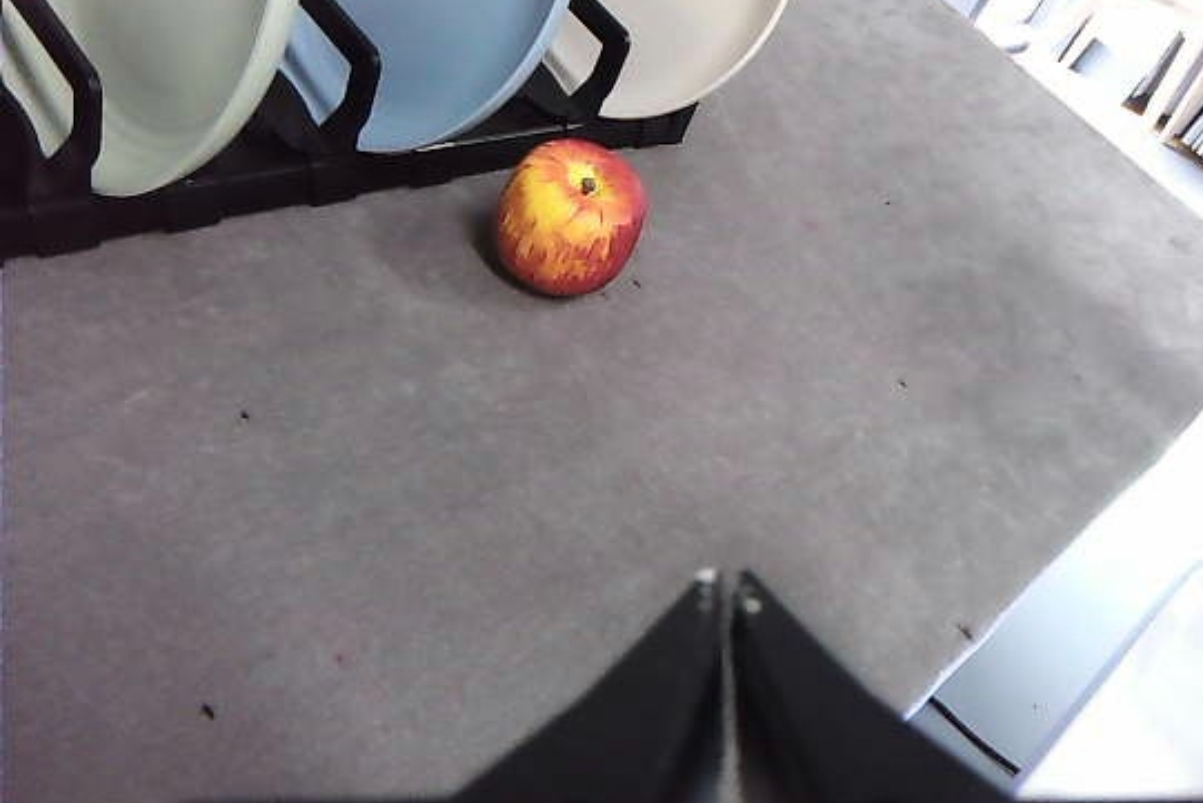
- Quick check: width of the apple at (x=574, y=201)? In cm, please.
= 6.6
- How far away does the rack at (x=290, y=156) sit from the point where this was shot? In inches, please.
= 18.7
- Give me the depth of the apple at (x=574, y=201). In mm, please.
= 472
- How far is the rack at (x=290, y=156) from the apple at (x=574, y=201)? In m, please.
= 0.135
